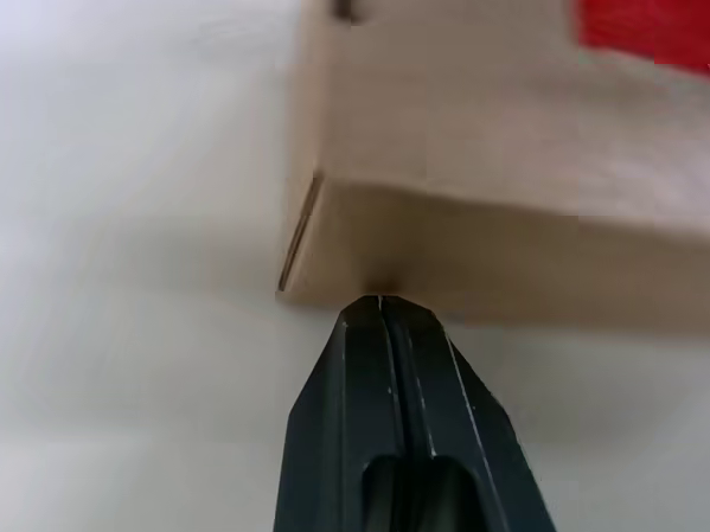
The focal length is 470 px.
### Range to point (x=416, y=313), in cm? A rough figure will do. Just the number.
7

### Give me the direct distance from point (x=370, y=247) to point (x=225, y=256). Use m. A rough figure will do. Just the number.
0.04

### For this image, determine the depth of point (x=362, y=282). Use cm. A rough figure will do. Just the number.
9

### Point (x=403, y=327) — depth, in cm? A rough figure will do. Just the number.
7

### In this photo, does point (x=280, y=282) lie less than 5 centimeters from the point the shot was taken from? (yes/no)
No

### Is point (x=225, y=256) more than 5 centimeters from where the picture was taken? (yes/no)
Yes

